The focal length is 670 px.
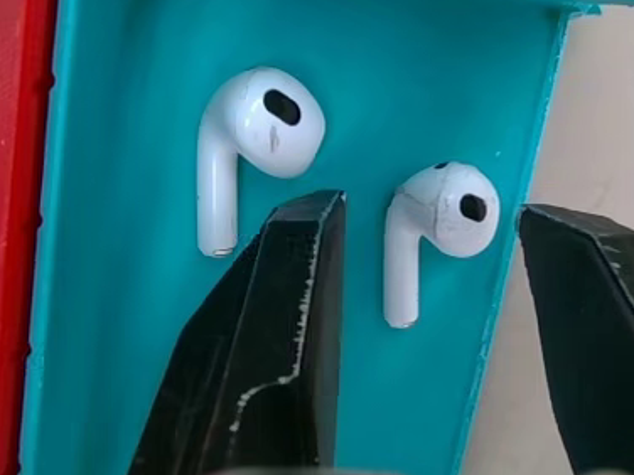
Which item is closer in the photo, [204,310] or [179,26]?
[204,310]

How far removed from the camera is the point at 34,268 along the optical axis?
8.5cm

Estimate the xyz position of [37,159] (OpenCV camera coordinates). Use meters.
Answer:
(-0.034, -0.010, 0.083)

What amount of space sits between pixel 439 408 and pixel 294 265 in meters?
0.06

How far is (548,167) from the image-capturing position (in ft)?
0.39

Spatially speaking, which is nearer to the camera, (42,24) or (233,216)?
(42,24)

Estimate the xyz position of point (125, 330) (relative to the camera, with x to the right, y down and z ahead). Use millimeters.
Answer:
(-33, 16, 123)

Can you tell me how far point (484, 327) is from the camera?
127 mm

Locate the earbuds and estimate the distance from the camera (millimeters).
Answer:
(439, 218), 107 millimeters

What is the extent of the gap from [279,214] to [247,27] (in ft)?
0.11

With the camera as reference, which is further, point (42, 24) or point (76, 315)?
point (76, 315)

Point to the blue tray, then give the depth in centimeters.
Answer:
(157, 80), 10.9 centimeters

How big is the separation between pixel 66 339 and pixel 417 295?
0.190 ft

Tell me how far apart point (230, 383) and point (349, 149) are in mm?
60

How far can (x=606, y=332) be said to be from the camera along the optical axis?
7.2 centimetres

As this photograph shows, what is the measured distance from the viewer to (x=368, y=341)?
0.13 metres

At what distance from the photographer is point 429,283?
12.2 cm

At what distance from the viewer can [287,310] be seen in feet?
0.23

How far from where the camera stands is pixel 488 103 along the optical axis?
11.4cm
